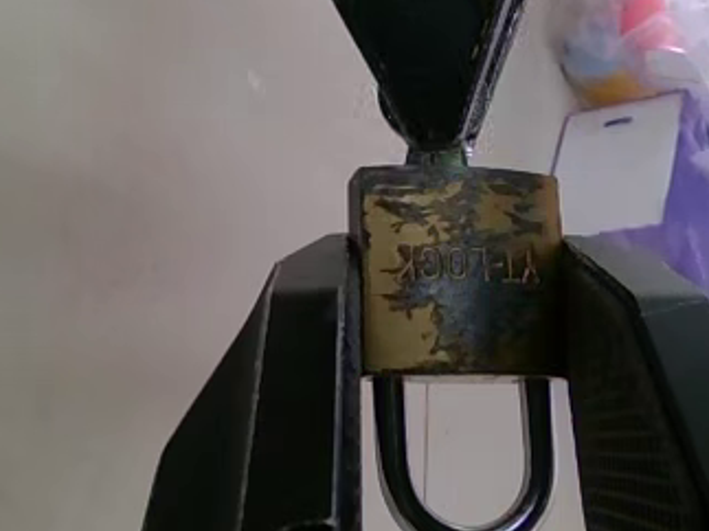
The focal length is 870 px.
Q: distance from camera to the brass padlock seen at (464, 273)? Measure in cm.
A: 9.4 centimeters
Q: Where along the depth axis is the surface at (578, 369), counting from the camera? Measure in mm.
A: 91 millimeters
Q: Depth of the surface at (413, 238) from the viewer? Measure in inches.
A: 3.7 inches
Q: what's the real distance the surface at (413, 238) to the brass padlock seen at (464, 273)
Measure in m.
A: 0.007 meters
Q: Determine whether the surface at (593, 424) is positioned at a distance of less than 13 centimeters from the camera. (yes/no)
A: yes
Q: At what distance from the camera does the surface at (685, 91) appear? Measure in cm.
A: 40.5 centimeters
